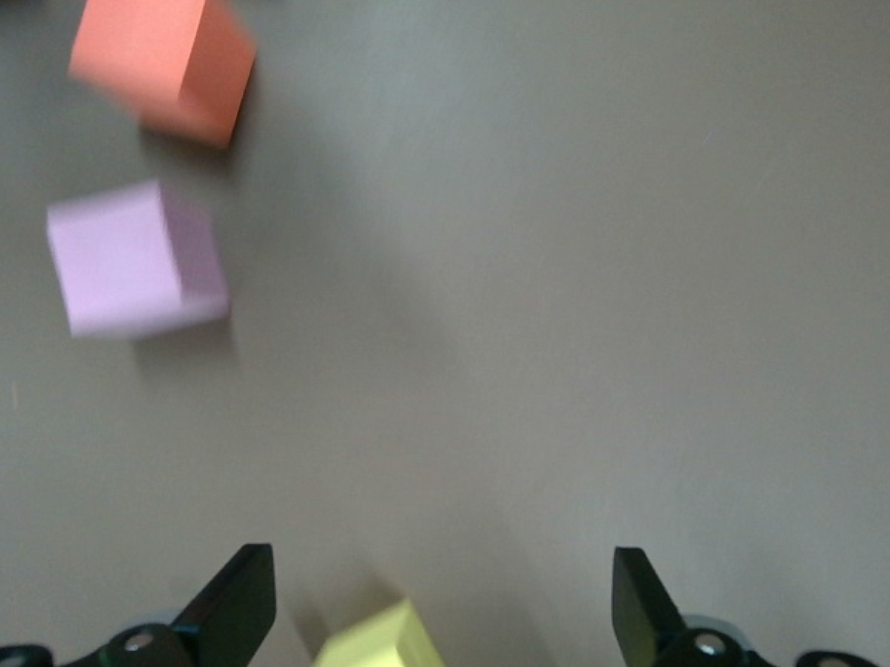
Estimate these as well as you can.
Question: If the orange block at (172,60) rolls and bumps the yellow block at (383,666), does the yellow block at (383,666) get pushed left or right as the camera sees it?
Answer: right

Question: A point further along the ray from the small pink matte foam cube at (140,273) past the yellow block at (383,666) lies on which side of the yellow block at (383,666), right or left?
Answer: right

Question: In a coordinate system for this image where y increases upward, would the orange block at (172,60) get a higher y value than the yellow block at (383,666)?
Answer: yes

